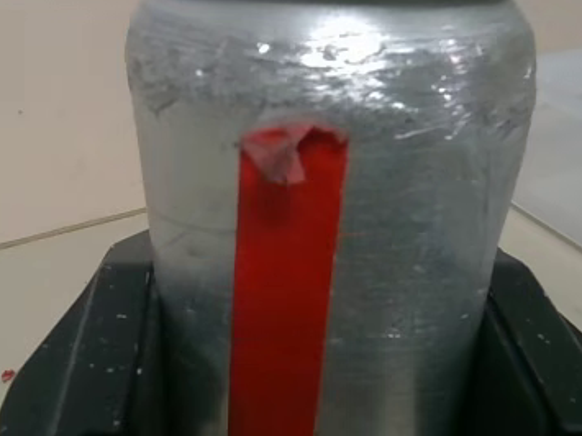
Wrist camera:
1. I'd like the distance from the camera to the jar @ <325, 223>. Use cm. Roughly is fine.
6 cm
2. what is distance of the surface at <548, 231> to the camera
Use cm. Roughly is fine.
23 cm
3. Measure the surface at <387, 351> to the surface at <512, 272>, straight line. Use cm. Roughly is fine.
2 cm
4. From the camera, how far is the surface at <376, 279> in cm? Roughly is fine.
6 cm
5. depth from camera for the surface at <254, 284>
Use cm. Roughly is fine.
6 cm
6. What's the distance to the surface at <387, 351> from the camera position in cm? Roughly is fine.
7 cm
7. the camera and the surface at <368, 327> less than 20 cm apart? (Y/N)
Y
